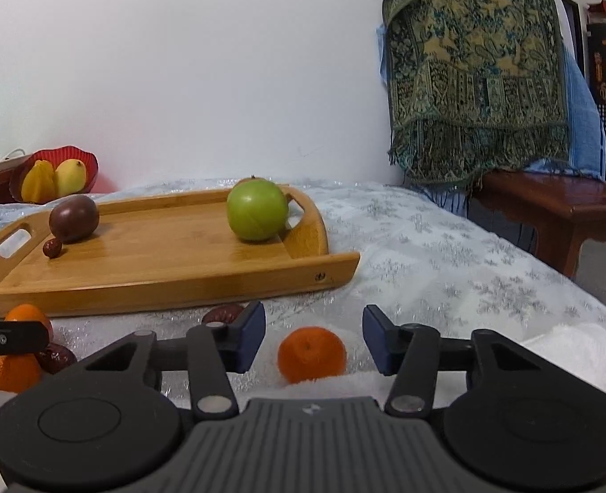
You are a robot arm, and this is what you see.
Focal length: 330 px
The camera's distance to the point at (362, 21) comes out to 667 mm.
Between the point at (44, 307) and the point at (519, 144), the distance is 941 mm.
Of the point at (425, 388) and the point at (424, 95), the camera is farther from the point at (424, 95).
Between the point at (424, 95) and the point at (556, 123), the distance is 467 mm.
